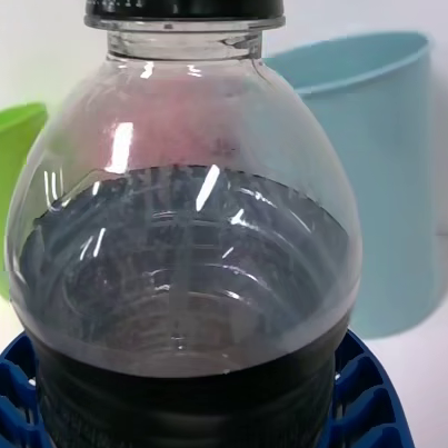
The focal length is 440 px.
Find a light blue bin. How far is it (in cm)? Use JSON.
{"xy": [376, 103], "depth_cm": 27.7}
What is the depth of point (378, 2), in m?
0.380
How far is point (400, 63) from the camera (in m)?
0.274
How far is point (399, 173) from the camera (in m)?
0.300
